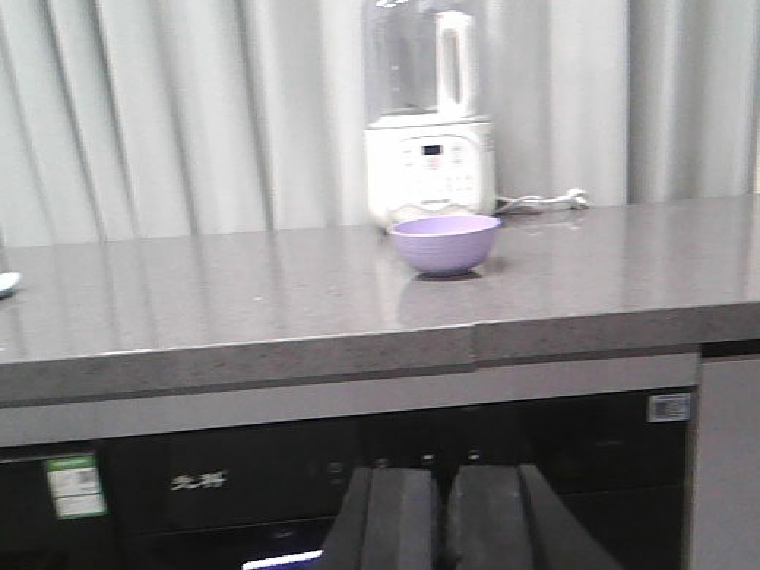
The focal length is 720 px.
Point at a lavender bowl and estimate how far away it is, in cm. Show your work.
Position in the image: (449, 244)
Opposite edges: (395, 245), (491, 245)
Apparent size = 491 - 395 = 96 px
True size ≈ 11.4 cm
Depth = focal length × true size / apparent size = 720 × 11.4 / 96 = 85.5 cm
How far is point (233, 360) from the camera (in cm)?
68.7
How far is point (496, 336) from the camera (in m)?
0.691
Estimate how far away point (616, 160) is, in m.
1.289
